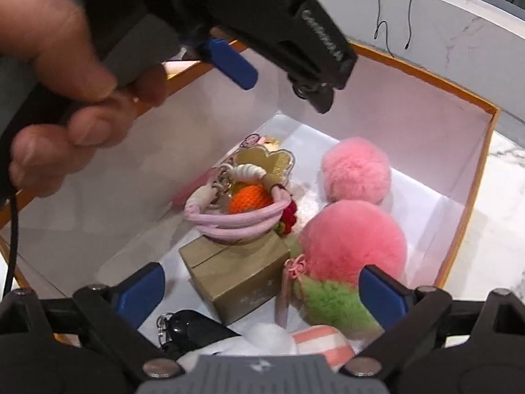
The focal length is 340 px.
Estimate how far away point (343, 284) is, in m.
0.210
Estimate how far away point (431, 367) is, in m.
0.053
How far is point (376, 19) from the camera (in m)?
1.212
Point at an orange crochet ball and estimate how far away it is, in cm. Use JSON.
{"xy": [251, 197], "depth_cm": 26.0}
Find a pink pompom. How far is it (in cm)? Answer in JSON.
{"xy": [356, 170], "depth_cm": 27.6}
